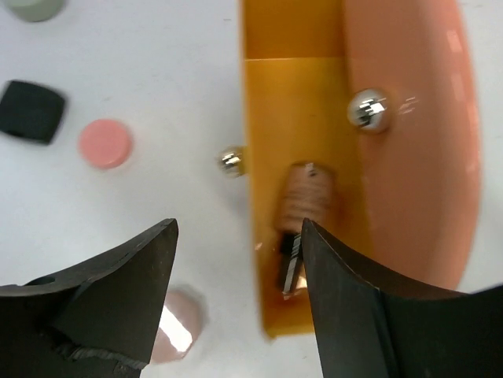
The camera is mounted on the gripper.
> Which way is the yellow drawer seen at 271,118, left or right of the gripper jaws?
right
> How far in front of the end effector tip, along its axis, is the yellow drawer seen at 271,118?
13.1 cm
